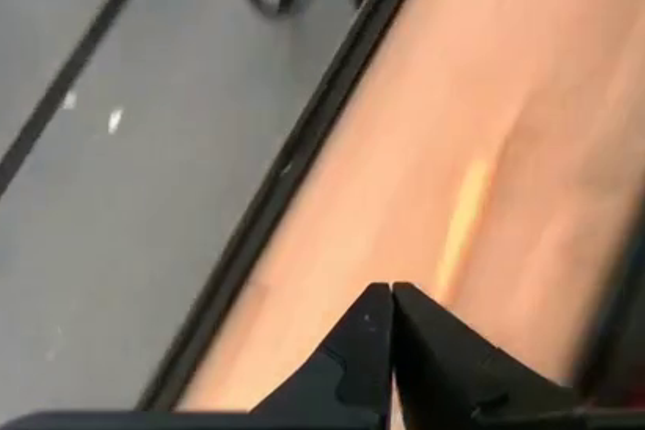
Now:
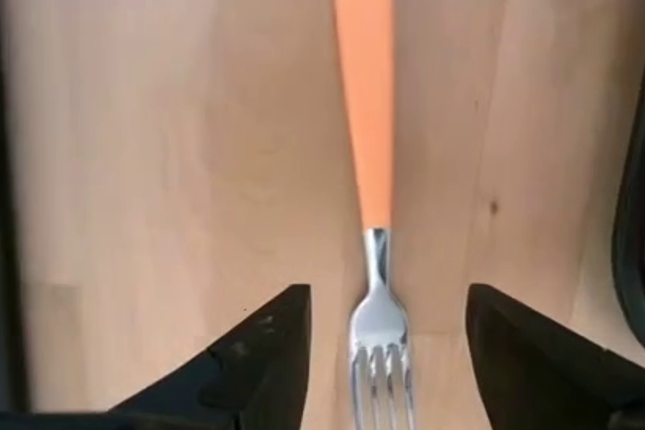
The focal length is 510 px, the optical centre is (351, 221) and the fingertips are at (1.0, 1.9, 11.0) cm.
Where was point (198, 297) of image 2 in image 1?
[329, 296]
